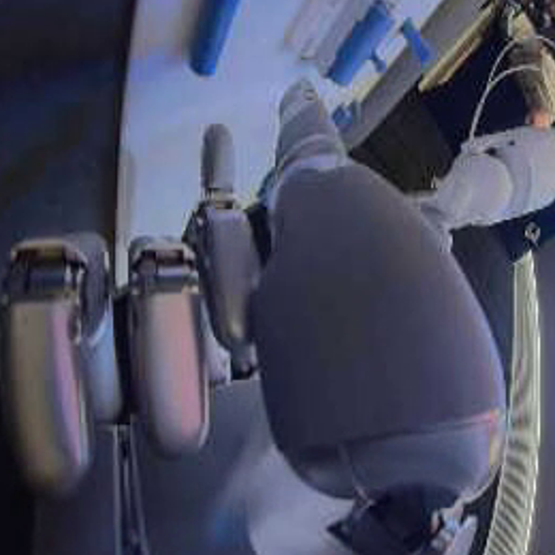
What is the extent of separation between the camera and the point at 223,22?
9.4 centimetres

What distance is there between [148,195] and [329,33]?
16.3 centimetres

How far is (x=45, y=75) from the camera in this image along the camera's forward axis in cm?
7.7

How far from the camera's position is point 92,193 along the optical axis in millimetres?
154

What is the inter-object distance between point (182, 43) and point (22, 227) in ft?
0.417

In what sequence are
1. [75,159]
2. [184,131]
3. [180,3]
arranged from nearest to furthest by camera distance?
[180,3] → [75,159] → [184,131]

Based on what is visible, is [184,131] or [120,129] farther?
[184,131]

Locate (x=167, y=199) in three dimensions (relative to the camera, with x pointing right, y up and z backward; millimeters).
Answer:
(-94, 51, -231)

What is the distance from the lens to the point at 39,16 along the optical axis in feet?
0.190

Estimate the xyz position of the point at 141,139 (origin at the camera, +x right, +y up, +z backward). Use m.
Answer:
(-0.079, 0.061, -0.146)

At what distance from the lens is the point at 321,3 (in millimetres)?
136

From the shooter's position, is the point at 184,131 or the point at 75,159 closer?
the point at 75,159

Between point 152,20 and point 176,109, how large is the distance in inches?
2.31

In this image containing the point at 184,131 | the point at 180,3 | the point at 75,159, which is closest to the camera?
the point at 180,3

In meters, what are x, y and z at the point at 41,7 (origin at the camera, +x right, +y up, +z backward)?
(-0.079, 0.066, -0.056)

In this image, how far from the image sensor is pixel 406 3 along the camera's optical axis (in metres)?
0.210

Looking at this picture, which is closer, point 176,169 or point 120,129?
point 120,129

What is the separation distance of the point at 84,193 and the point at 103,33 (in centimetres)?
9.1

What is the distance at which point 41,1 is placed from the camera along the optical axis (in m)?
0.055

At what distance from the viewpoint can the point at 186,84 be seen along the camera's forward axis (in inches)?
5.32

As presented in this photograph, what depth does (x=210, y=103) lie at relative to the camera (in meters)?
0.164

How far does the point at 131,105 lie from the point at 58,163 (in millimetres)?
46

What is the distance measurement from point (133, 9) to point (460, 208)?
0.411 metres
